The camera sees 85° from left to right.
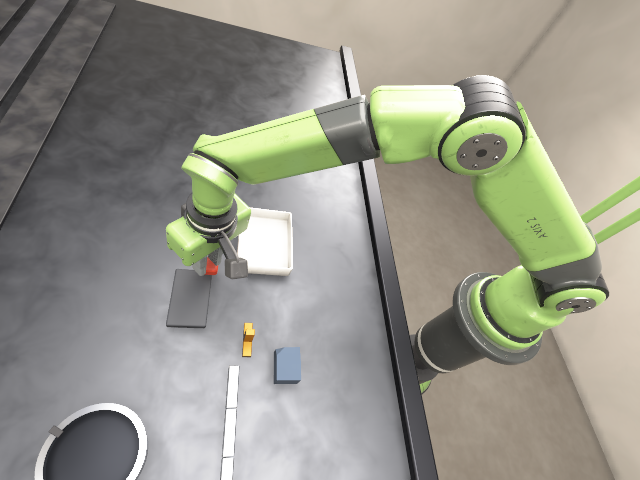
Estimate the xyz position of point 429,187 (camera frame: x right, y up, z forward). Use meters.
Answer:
(0.698, 0.335, 2.243)

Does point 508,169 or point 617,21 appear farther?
point 617,21

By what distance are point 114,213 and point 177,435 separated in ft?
1.28

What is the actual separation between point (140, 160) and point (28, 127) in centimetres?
20.4

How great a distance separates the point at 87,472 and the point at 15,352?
20.0 centimetres

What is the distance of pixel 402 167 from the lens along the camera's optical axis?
2.27 metres

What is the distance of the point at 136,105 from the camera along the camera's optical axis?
787 mm

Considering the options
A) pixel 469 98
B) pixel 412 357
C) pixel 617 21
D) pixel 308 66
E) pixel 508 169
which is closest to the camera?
pixel 469 98

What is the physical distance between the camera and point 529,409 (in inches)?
62.80

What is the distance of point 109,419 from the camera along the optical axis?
0.45 meters

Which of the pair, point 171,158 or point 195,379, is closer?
point 195,379

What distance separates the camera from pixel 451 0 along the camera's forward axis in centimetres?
193.8

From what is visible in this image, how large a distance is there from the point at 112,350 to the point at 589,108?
2282 mm

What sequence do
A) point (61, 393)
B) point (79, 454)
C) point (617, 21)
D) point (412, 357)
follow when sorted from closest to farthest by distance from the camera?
1. point (79, 454)
2. point (61, 393)
3. point (412, 357)
4. point (617, 21)

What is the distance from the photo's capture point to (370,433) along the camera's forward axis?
1.816 ft

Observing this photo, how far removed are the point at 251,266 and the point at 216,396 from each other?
0.21 meters

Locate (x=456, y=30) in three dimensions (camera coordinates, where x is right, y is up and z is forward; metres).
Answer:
(0.805, 1.236, 2.076)

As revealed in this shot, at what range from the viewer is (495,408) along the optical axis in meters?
1.55

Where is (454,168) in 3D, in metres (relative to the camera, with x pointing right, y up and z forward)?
(0.124, 0.066, 0.324)

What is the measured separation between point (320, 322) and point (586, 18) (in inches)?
90.63

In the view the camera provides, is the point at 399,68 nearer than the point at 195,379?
No

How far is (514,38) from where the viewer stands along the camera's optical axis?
213.8 cm

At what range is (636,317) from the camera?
1.51 metres
